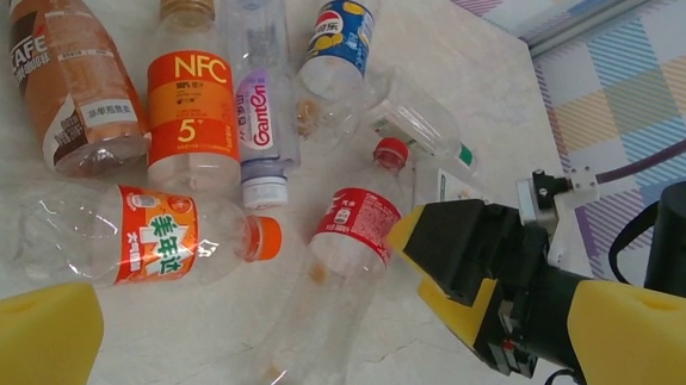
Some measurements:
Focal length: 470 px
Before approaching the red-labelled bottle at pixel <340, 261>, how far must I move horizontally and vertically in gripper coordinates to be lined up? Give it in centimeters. 0.7 to the right / 16.3 down
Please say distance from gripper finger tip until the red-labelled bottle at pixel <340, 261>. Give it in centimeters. 25.5
